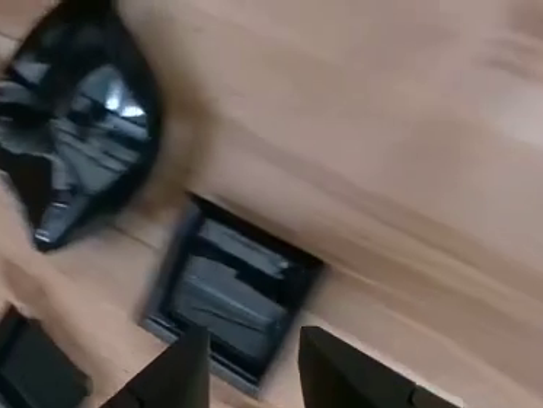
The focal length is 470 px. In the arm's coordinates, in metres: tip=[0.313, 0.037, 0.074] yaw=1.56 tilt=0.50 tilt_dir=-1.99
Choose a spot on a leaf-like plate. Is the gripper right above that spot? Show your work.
Leaf-like plate: at (76, 124)
Going straight down, the gripper lands at: (342, 277)
Gap right in the image ≈ -0.100 m
Gap up in the image ≈ 0.060 m
Image right, in the arm's axes = (cos(yaw), sin(yaw)) = (cos(1.56), sin(1.56)) = (0.011, 1.000)
Image up, in the arm's axes = (-sin(yaw), cos(yaw)) = (-1.000, 0.011)
Move = gap right × image right + gap up × image up = -0.100 × (0.011, 1.000) + 0.060 × (-1.000, 0.011) = (-0.061, -0.099) m
New position = tip + move = (0.313, 0.037) + (-0.061, -0.099) = (0.252, -0.062) m
Length of the move = √((-0.061)² + (-0.099)²) = 0.116 m
Lined up (within 0.02 m)? 0.116 ≥ 0.02, so no
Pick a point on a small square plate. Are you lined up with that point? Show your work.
Small square plate: at (229, 297)
Going straight down, the gripper lands at: (342, 277)
Gap right in the image ≈ -0.040 m
Gap up in the image ≈ -0.008 m
Image right, in the arm's axes = (cos(yaw), sin(yaw)) = (cos(1.56), sin(1.56)) = (0.011, 1.000)
Image up, in the arm's axes = (-sin(yaw), cos(yaw)) = (-1.000, 0.011)
Move = gap right × image right + gap up × image up = -0.040 × (0.011, 1.000) + (-0.008) × (-1.000, 0.011) = (0.008, -0.040) m
New position = tip + move = (0.313, 0.037) + (0.008, -0.040) = (0.321, -0.003) m
Length of the move = √(0.008² + (-0.040)²) = 0.041 m
Lined up (within 0.02 m)? 0.041 ≥ 0.02, so no
